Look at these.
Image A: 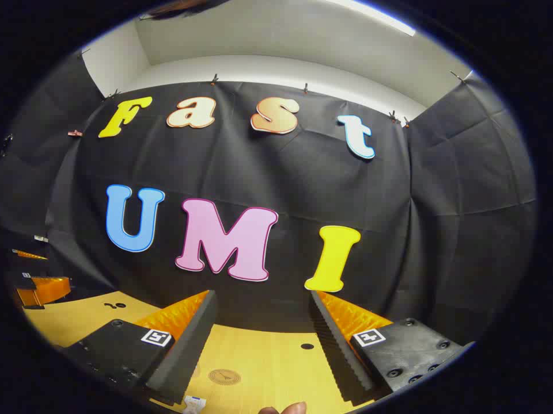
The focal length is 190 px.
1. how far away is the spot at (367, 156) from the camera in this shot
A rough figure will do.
749 mm
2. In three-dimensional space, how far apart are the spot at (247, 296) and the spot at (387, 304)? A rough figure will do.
685 mm
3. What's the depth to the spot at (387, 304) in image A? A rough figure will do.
666 mm
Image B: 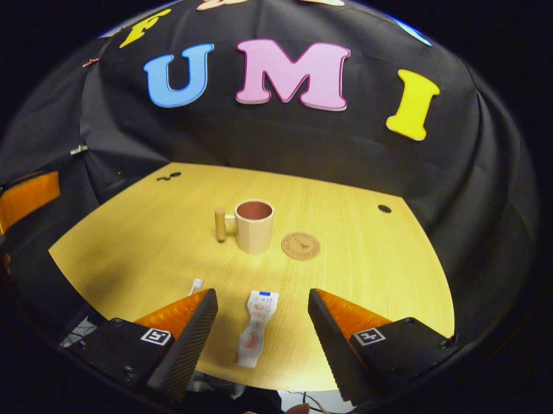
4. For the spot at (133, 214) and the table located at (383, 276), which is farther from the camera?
the spot at (133, 214)
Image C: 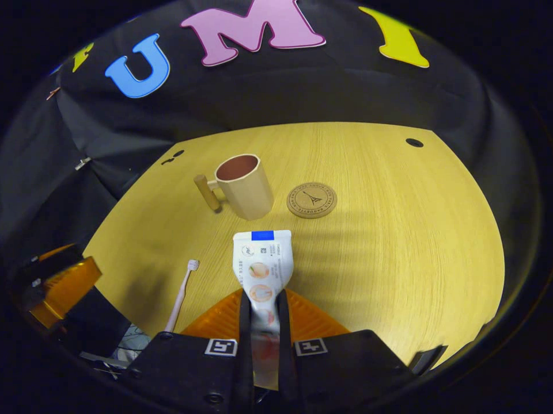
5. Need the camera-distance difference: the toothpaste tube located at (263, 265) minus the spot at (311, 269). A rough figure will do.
-110 mm
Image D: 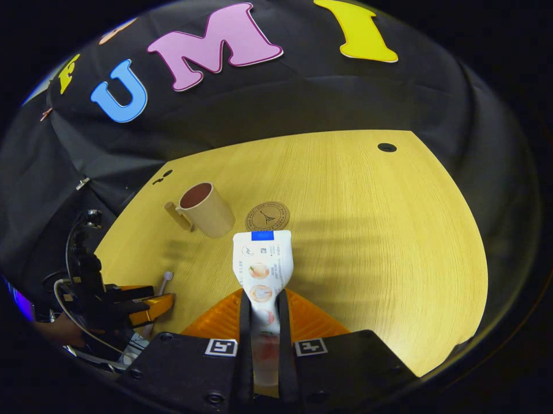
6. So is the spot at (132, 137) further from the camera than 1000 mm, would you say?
no
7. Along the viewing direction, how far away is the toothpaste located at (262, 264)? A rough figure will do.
134 mm
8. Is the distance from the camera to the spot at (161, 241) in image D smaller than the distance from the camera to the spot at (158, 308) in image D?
no
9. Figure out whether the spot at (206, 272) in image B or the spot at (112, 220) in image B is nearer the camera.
the spot at (206, 272) in image B
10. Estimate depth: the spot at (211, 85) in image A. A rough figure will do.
677 mm
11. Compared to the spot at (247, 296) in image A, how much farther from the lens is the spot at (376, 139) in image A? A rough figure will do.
123 mm
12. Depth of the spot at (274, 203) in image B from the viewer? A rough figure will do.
572 mm
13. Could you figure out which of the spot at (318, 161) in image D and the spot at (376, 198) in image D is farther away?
the spot at (318, 161) in image D
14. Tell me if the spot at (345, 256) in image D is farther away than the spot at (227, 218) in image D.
no
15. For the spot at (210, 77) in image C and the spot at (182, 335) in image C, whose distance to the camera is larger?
the spot at (210, 77) in image C
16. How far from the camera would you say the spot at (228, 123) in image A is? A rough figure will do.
683 mm
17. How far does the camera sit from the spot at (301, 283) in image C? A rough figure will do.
229 mm
